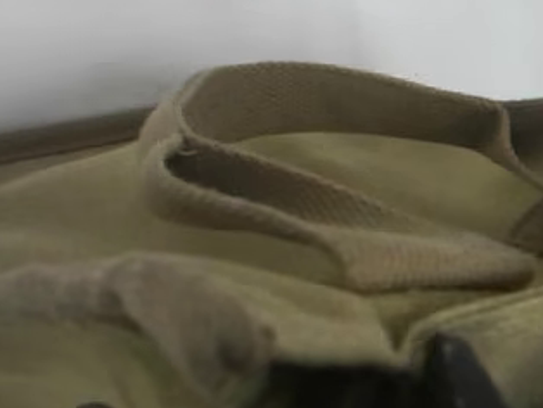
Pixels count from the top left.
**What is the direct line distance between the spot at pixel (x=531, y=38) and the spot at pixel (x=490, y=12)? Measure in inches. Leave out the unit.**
1.4

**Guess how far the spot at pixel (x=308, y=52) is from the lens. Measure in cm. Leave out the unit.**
36.9

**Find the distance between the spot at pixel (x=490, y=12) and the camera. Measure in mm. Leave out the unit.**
442

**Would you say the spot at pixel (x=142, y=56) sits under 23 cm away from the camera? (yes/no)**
No

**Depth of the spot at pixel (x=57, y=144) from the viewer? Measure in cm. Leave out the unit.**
30.4

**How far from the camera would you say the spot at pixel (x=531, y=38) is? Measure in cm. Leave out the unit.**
46.2

